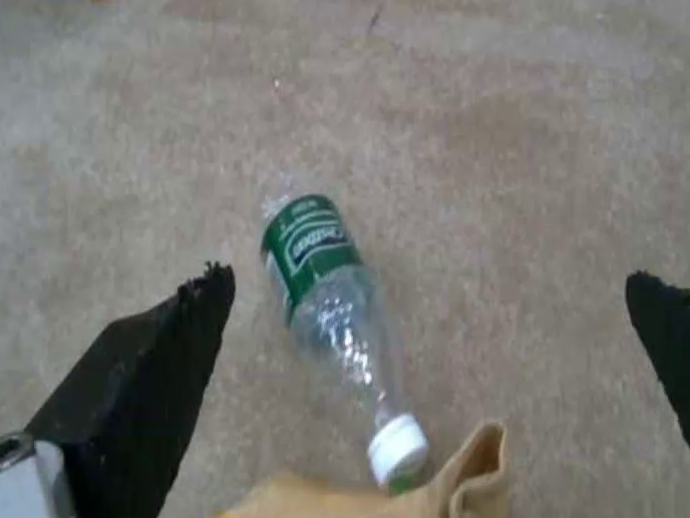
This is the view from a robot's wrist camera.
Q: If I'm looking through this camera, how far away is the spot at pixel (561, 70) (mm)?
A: ~450 millimetres
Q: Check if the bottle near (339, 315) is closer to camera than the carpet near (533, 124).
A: yes
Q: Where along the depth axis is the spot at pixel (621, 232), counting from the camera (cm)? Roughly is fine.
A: ~35 centimetres
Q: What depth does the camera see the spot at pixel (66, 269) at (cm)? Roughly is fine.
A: ~41 centimetres
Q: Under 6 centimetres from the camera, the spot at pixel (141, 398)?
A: no
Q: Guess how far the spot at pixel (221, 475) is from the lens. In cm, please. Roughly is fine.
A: ~30 centimetres
